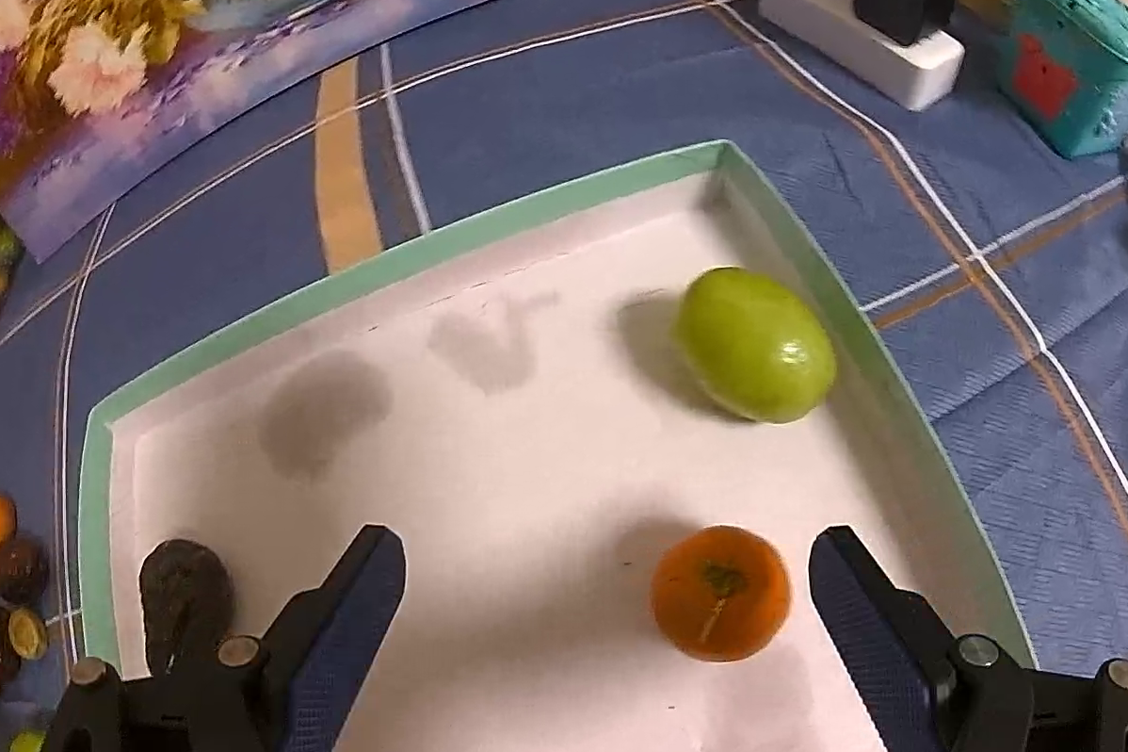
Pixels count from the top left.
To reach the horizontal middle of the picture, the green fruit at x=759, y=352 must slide left.
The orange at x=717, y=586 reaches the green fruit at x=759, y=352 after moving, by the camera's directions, 1.5 cm right, 5.6 cm up and 2.4 cm forward.
